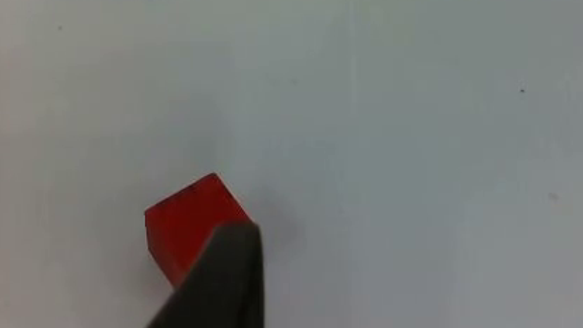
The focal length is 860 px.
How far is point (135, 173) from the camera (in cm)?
58.9
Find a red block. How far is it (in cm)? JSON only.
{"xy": [186, 221], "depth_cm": 50.9}
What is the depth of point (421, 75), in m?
0.669
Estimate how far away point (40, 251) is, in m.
0.545
